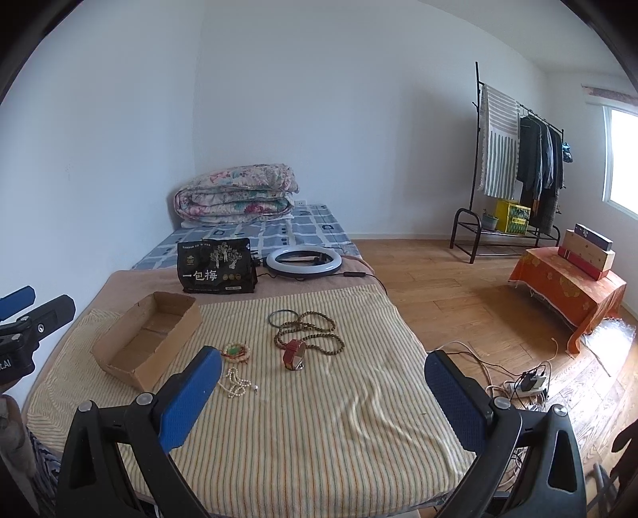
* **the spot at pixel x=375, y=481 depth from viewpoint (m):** 0.24
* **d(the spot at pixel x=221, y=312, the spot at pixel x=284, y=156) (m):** 1.47
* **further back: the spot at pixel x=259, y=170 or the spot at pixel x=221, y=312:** spot at pixel x=259, y=170
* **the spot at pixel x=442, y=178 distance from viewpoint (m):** 1.86
